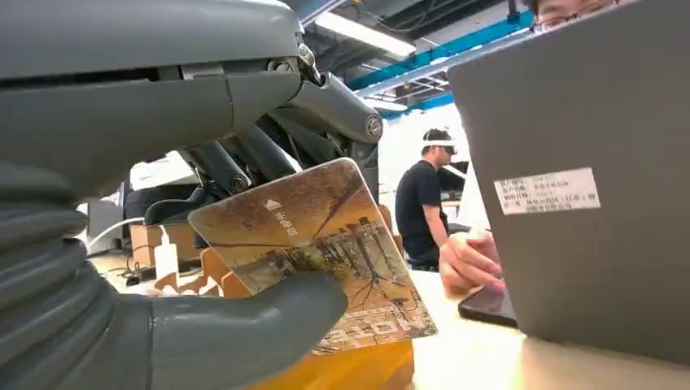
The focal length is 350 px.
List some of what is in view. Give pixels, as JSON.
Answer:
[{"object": "card", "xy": [317, 236]}]

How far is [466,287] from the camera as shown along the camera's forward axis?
0.487 meters
